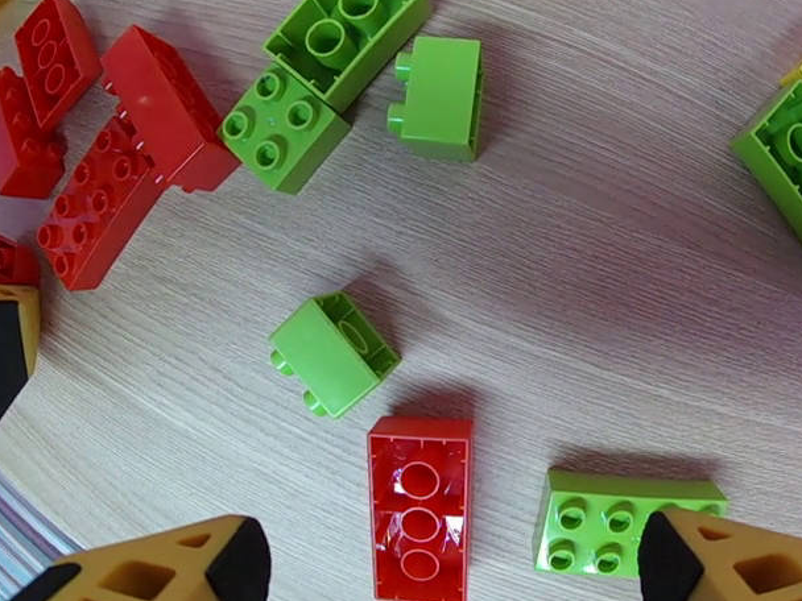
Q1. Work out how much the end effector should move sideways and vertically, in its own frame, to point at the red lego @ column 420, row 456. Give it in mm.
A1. Aligning the claw with the red lego @ column 420, row 456 in the gripper frame takes 10 millimeters left and 41 millimeters down.

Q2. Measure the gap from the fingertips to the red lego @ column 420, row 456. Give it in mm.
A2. Distance is 76 millimeters.

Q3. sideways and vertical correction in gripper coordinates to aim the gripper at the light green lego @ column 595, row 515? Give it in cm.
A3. Move the gripper 4.5 centimeters right and 5.8 centimeters down.

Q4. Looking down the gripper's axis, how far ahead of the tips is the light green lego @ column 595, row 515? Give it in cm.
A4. 5.0 centimeters.

